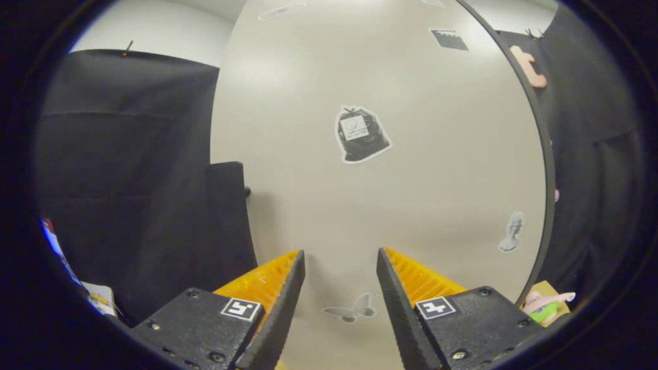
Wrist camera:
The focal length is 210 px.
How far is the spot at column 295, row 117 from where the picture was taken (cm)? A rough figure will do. The depth is 18 centimeters.
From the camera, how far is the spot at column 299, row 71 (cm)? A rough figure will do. Depth: 18 centimeters.
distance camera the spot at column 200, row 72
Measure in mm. The depth is 829 millimeters.
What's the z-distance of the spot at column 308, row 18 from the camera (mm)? It's roughly 192 millimeters from the lens.
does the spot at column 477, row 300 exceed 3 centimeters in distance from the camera Yep.
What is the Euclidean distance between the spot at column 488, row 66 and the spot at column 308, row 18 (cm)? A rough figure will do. Around 26 centimeters.
